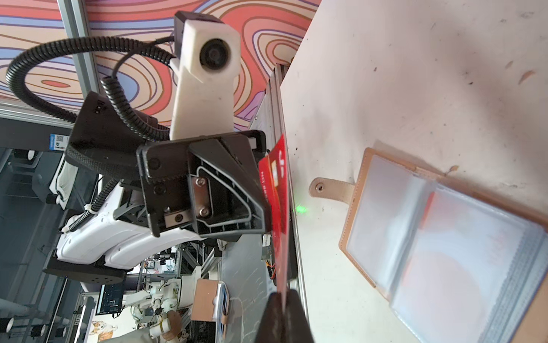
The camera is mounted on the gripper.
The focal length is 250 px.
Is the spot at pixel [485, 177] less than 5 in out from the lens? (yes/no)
no

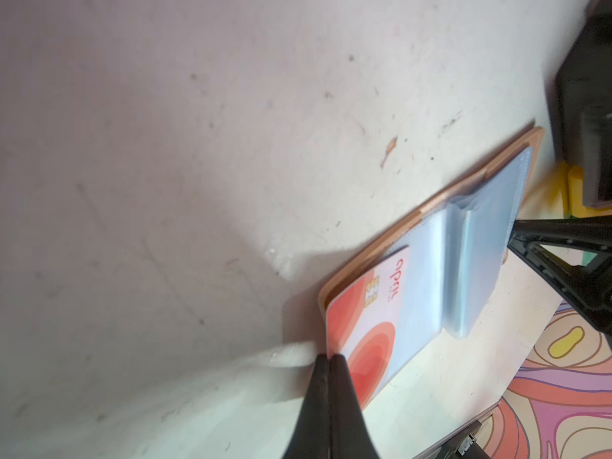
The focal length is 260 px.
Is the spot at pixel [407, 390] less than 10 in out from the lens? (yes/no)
yes

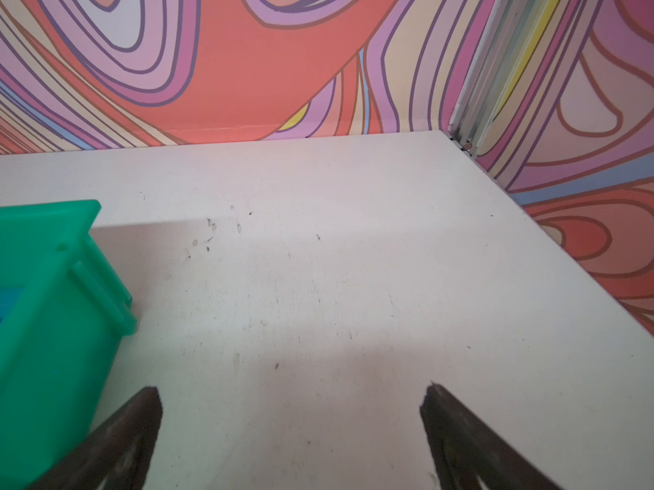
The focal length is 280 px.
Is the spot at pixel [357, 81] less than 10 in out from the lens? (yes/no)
no

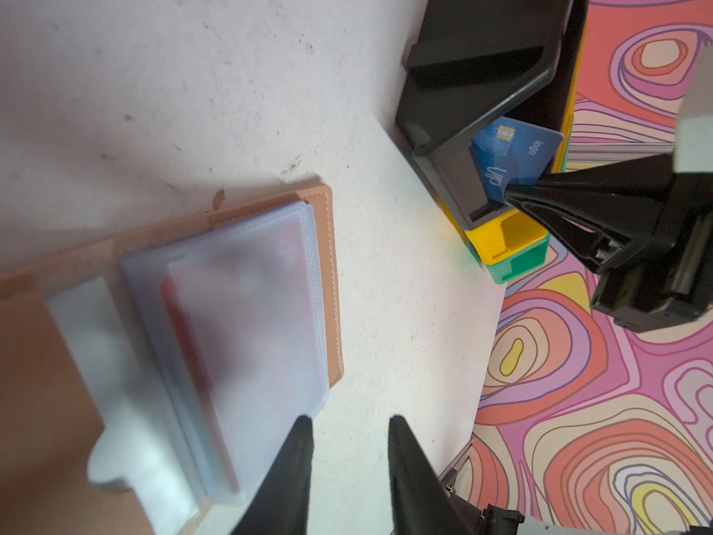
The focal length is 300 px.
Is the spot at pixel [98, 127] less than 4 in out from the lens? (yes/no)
yes

